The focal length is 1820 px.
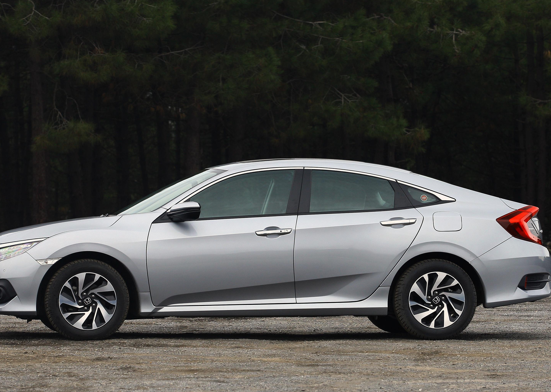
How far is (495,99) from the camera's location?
7074 centimetres

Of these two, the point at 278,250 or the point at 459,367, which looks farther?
the point at 278,250

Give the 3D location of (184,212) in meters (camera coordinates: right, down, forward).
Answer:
(-0.83, 0.15, 16.56)

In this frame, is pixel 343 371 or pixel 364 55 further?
pixel 364 55

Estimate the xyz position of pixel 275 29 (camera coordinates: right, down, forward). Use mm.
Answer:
(8, -4630, 50301)

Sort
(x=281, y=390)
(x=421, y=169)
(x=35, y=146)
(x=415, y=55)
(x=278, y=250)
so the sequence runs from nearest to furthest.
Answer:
(x=281, y=390), (x=278, y=250), (x=35, y=146), (x=415, y=55), (x=421, y=169)

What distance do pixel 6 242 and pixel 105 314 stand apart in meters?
1.17

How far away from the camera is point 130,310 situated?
16.9 meters

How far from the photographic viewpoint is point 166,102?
5462cm

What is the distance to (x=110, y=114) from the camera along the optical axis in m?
79.1

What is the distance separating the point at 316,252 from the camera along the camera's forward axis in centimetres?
1685

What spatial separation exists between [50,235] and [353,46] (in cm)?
3310

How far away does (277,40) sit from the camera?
51.7m

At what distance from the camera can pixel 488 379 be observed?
12948mm

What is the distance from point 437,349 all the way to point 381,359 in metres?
1.33

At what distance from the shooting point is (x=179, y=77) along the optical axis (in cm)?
5077

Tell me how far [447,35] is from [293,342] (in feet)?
124

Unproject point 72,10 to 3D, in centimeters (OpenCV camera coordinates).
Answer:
(-513, -470, 4583)

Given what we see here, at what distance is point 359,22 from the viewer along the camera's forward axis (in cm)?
5002

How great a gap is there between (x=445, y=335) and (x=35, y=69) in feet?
114

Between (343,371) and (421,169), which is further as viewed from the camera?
(421,169)

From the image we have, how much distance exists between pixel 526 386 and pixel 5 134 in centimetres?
6806

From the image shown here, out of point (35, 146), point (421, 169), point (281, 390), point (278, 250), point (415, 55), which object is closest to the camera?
point (281, 390)
